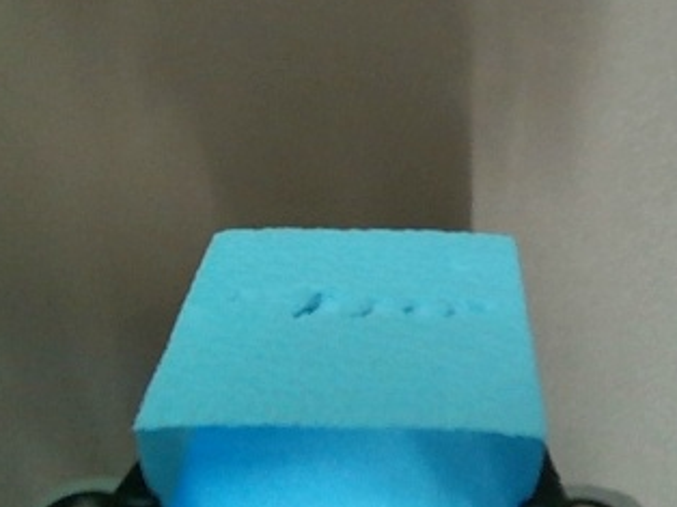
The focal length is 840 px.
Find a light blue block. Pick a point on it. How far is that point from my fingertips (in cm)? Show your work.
Where the fingertips would meet: pixel (357, 467), depth ≈ 16.4 cm
Light blue block: pixel (339, 428), depth ≈ 11.5 cm
Ahead = object depth - fingertip depth = 11.5 - 16.4 = -4.9 cm
Right of the fingertips ≈ 0.1 cm
Down from the fingertips ≈ -2.4 cm
Straight-line distance = sqrt(ahead^2 + right^2 + down^2) = sqrt((-4.9)^2 + 0.1^2 + (-2.4)^2) = 5.5 cm
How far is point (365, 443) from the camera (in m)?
0.116
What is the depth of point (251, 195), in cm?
22.0
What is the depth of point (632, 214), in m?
0.202
